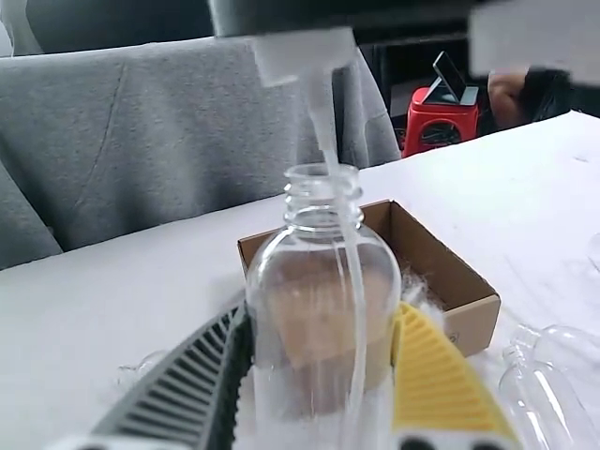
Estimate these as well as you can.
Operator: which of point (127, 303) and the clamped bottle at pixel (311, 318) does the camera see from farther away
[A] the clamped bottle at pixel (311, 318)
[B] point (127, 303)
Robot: [B] point (127, 303)
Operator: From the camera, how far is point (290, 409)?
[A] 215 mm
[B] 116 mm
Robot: [B] 116 mm
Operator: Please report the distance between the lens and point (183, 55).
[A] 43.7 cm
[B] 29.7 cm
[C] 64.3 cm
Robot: [A] 43.7 cm
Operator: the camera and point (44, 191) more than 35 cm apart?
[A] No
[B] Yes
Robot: [B] Yes
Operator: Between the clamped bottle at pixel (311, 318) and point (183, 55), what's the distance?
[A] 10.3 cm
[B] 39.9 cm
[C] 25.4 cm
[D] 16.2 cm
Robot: [B] 39.9 cm
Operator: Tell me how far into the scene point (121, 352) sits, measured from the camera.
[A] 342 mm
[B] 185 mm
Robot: [A] 342 mm
